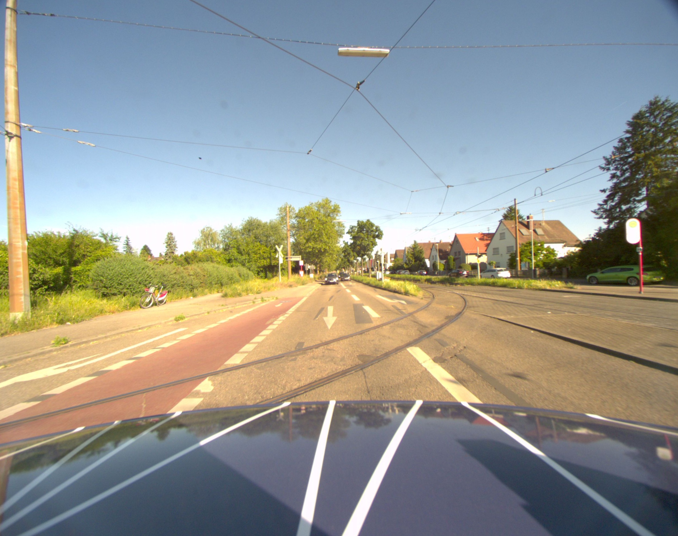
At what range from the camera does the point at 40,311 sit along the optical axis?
8.08 m

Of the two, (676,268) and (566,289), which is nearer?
(566,289)

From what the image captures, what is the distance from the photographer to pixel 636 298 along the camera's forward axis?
11497mm

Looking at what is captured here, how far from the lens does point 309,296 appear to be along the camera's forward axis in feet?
60.6

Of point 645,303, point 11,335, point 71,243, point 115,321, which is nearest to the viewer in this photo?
point 11,335

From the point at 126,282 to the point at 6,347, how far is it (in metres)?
6.55

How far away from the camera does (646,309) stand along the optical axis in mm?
9289

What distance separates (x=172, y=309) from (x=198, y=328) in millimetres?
4737

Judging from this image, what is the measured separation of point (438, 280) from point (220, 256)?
96.8 ft

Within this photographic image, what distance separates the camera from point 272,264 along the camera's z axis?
3757 centimetres

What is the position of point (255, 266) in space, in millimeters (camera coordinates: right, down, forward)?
(-11366, -259, 34307)

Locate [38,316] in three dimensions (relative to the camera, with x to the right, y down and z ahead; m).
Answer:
(-9.13, 1.45, 7.52)

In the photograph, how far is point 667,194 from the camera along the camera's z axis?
2083cm

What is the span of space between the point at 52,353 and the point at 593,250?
35.0 m

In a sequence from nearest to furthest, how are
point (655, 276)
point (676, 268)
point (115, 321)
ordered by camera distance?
1. point (115, 321)
2. point (655, 276)
3. point (676, 268)

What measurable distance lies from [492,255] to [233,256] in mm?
46497

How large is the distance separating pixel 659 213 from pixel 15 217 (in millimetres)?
37720

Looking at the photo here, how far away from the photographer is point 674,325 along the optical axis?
23.0 feet

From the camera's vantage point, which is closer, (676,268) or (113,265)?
(113,265)

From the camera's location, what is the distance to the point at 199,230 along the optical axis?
50282 millimetres

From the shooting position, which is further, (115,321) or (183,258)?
(183,258)

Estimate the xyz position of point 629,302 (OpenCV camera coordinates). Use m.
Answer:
(12.16, 1.44, 11.02)

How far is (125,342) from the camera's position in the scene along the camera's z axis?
6.82m
